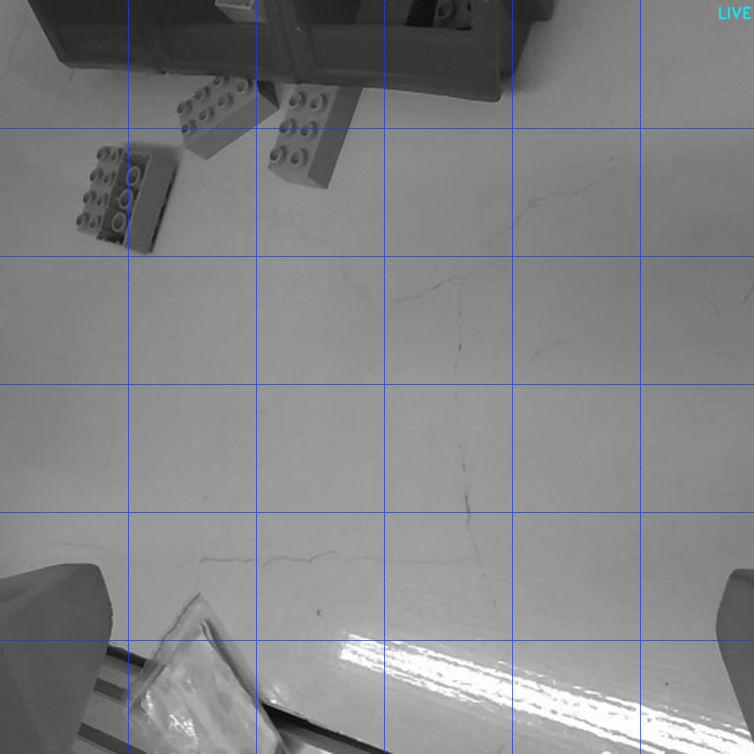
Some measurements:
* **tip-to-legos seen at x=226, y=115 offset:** 113 millimeters to the left, 47 millimeters up and 335 millimeters forward
